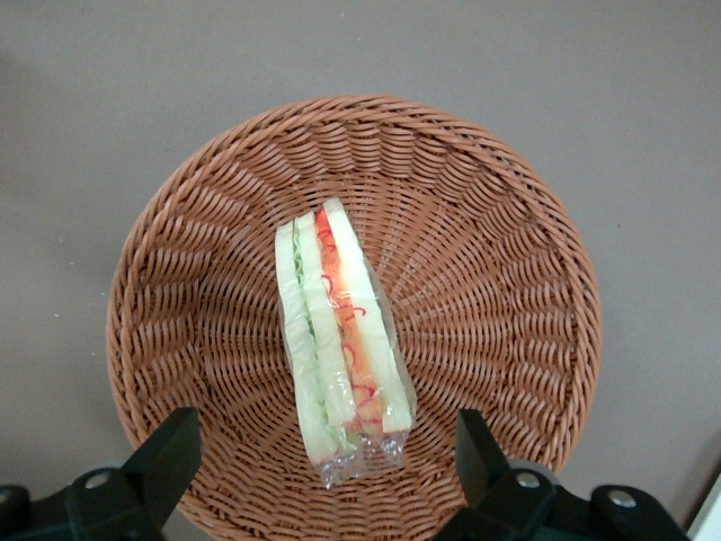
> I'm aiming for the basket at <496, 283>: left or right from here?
right
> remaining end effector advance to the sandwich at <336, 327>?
approximately 5.4 centimetres
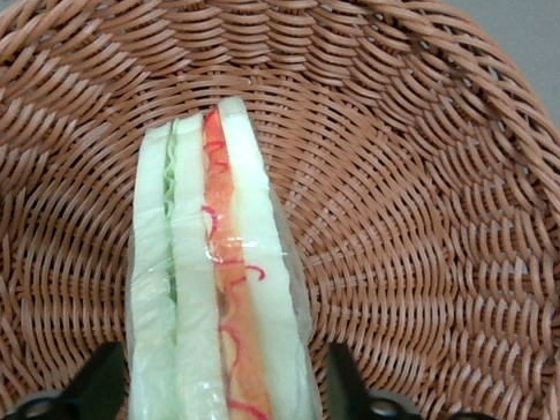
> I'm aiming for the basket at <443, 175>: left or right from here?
right
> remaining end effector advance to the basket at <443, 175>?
approximately 6.1 centimetres
